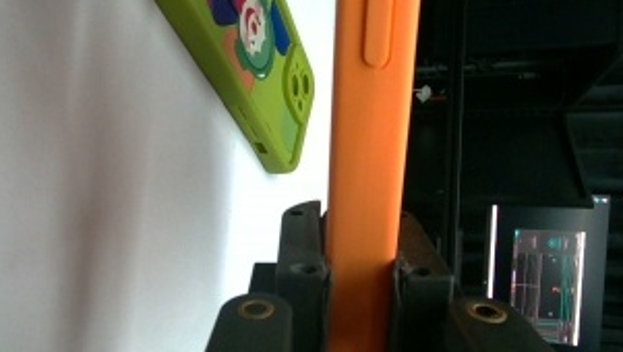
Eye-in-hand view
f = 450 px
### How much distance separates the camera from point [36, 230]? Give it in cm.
11.4 cm

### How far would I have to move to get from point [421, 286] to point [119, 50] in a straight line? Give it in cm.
12.1 cm

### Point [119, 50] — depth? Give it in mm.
144 mm

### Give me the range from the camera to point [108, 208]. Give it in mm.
139 mm

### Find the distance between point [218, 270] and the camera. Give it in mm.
203 mm

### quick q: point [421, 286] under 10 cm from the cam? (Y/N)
Y

